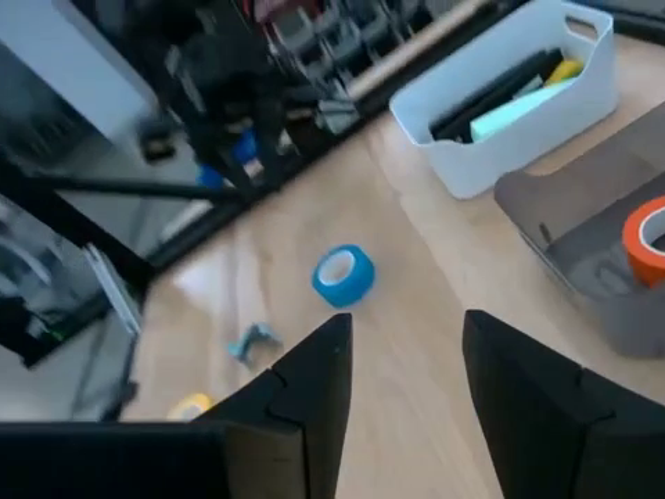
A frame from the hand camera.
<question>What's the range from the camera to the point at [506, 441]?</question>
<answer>7.9cm</answer>
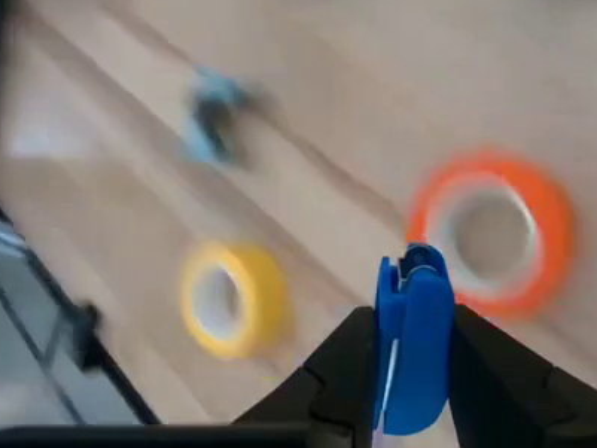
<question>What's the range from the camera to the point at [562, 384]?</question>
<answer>6.2cm</answer>
